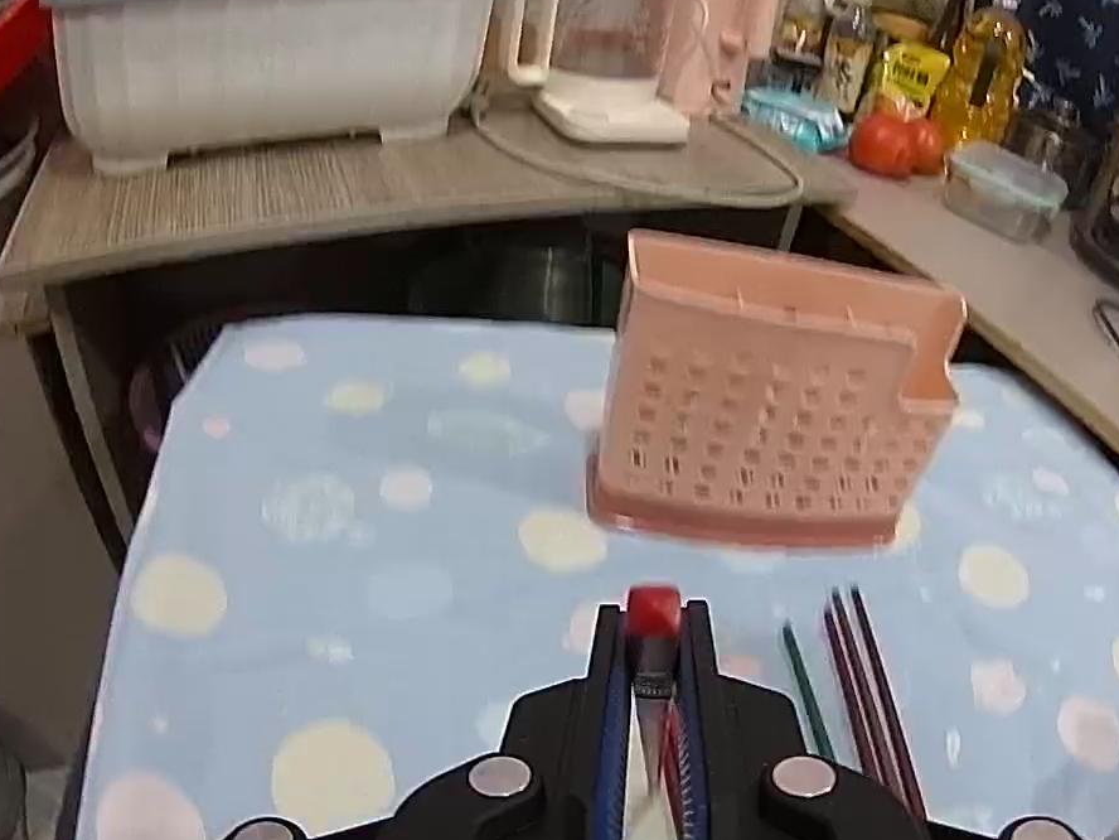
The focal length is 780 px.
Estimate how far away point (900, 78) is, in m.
1.011
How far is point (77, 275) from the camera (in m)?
0.430
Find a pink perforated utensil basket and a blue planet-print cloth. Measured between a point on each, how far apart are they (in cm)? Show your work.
Pink perforated utensil basket: at (779, 394), depth ≈ 36.9 cm
Blue planet-print cloth: at (367, 553), depth ≈ 36.7 cm
Difference in the image plane ≈ 21.8 cm
Depth difference = 36.9 − 36.7 = 0.2 cm
Total distance = √(difference in the image plane² + depth difference²) = √(21.8² + 0.2²) = 21.8 cm
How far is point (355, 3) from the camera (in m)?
0.515
